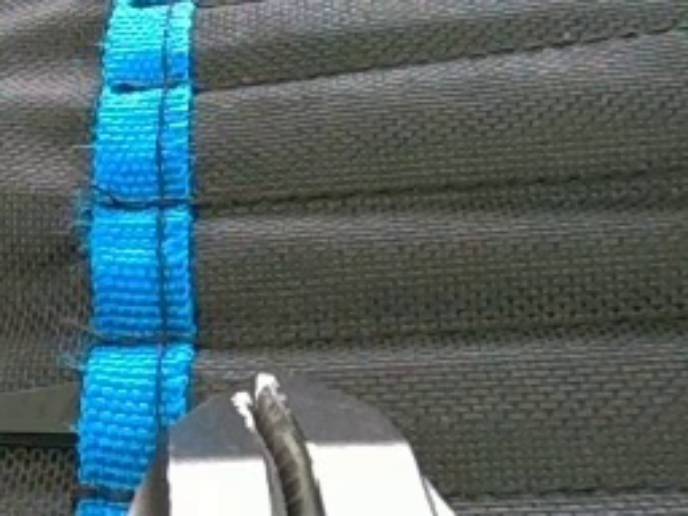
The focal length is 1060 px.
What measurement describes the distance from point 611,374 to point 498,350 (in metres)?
0.012

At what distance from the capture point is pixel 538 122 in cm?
13.3

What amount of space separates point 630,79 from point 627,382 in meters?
0.038

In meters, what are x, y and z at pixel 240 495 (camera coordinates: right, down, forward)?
(-0.007, 0.016, 0.070)

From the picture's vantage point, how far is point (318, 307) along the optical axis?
123 mm

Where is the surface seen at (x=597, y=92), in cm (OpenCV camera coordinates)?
(2.9, -1.9, 13.2)

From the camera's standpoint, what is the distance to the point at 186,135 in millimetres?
134

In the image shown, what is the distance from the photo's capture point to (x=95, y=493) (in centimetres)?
10.8

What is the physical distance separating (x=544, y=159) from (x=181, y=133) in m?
0.044

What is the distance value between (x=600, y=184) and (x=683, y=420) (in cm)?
3.0

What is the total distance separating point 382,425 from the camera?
82 mm

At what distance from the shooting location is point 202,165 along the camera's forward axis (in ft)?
0.434

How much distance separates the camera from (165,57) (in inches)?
5.66

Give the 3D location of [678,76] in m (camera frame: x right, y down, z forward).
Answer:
(0.038, -0.021, 0.132)

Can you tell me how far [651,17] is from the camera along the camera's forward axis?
0.142 metres

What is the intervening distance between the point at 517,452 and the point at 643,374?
0.017 meters

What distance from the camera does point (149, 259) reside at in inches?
4.83

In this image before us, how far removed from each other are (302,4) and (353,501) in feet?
0.321
